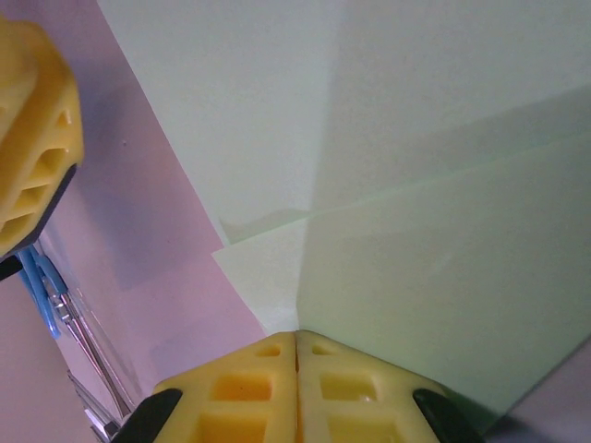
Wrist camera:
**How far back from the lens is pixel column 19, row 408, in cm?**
53.7 cm

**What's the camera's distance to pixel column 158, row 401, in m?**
0.061 m

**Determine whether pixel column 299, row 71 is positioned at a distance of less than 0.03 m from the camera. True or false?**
false

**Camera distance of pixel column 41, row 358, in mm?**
558 mm

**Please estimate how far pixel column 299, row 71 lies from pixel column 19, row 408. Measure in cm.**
69.7 cm

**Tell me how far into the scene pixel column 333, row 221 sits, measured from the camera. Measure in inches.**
2.8 in

